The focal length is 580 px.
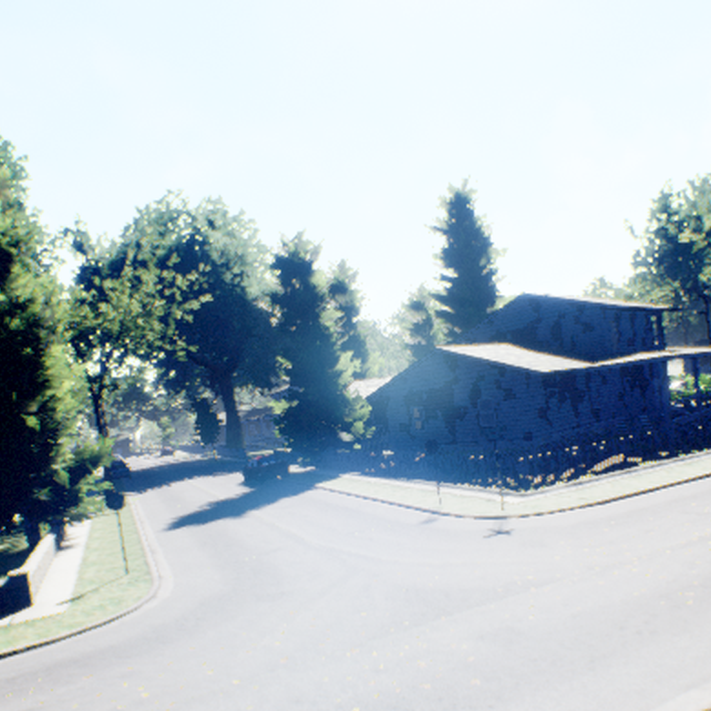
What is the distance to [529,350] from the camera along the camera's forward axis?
36.2m

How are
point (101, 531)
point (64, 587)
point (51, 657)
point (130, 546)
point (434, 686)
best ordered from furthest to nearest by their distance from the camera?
point (101, 531) → point (130, 546) → point (64, 587) → point (51, 657) → point (434, 686)

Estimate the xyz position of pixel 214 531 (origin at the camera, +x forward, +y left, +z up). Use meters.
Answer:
(21.41, 5.28, -6.69)

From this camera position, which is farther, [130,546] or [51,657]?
[130,546]

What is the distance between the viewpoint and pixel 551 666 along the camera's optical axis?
23.9 feet

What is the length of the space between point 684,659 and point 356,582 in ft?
22.7

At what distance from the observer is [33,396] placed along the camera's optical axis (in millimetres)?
23864

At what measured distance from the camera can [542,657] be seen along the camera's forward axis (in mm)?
7581

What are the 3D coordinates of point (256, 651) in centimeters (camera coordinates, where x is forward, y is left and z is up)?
(922, 166, -497)

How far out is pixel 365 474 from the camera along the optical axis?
32260 millimetres

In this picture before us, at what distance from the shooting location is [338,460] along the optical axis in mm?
37058

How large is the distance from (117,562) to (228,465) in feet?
131

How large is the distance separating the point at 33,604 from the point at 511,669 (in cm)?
1215

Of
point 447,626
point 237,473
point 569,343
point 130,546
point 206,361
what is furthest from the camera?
point 206,361

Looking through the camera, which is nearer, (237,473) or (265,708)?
(265,708)

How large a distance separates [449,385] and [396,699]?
88.4 ft

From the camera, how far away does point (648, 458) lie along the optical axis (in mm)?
22492

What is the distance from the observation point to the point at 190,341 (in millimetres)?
66652

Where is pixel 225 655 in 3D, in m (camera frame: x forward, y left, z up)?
(9.24, 2.18, -5.04)

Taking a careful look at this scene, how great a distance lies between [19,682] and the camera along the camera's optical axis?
30.8 feet

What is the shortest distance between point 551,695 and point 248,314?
206 feet

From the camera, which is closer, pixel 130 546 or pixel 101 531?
pixel 130 546

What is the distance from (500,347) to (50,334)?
24.6m
